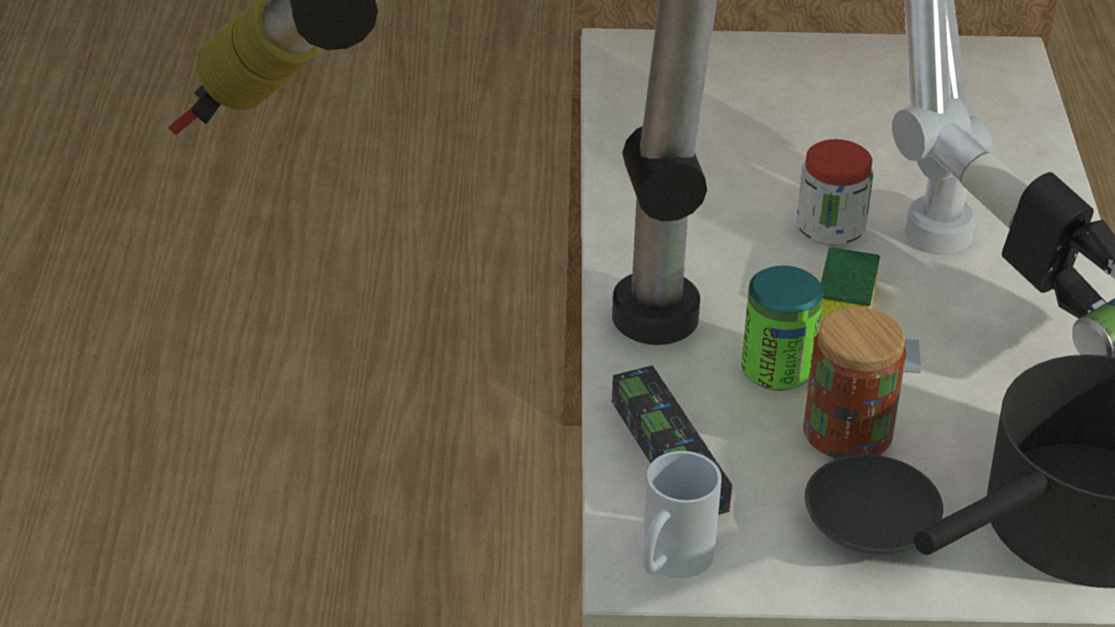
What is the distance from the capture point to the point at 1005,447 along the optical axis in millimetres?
1915

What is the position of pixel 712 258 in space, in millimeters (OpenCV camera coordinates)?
(170, -61, 2293)

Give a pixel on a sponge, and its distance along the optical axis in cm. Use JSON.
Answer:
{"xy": [848, 279], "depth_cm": 220.6}

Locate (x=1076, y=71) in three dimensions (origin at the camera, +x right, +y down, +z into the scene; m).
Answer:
(0.962, -0.448, 3.875)

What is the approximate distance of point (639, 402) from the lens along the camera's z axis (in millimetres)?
2049

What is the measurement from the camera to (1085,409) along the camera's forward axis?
203.6cm

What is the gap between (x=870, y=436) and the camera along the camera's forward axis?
6.624 ft

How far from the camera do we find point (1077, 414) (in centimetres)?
204.0

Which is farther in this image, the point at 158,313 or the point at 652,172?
the point at 158,313

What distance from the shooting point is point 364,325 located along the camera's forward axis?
10.713 ft

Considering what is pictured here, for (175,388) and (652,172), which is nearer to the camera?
(652,172)

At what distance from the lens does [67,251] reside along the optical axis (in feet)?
11.148

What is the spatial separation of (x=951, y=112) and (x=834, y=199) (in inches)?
6.28

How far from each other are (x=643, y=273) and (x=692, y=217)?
0.227 metres

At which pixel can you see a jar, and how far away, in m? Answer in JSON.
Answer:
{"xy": [834, 192], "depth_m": 2.263}

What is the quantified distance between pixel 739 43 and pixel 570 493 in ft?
2.368

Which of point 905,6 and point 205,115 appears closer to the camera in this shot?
point 205,115

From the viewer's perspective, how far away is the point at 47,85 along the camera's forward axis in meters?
3.775

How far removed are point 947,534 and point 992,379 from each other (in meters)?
0.406
